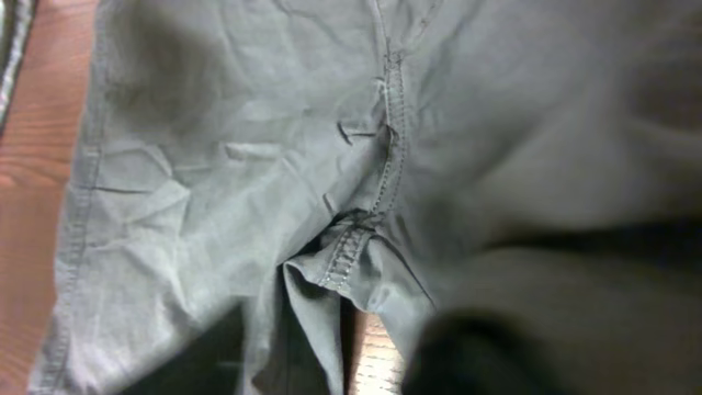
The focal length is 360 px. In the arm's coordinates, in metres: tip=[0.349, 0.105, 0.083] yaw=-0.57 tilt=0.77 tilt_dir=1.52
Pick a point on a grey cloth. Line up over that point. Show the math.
Grey cloth: pixel (420, 158)
Going straight down, the gripper lands at: (422, 306)
Error right in the picture: about 0.000 m
Error up in the picture: about 0.074 m
Picture right, in the arm's axes = (cos(yaw), sin(yaw)) = (cos(-0.57), sin(-0.57)) = (0.842, -0.540)
Picture up, in the arm's axes = (-sin(yaw), cos(yaw)) = (0.540, 0.842)
Move = error right * picture right + error up * picture up = 0.000 * (0.842, -0.540) + 0.074 * (0.540, 0.842) = (0.040, 0.062) m
Goal = tip + move = (0.349, 0.105) + (0.040, 0.062) = (0.389, 0.167) m
Distance to move = sqrt(0.040^2 + 0.062^2) = 0.074 m
Lined up already (within 0.02 m)? 0.074 >= 0.02, so no
